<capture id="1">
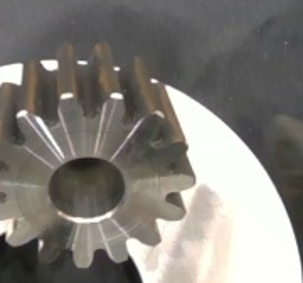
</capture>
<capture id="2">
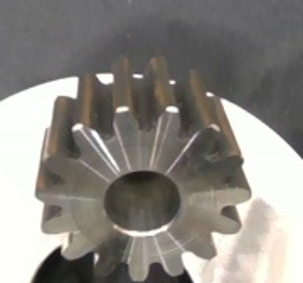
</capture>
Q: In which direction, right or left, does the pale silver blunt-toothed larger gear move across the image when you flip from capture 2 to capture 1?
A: left
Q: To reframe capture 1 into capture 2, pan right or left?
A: left
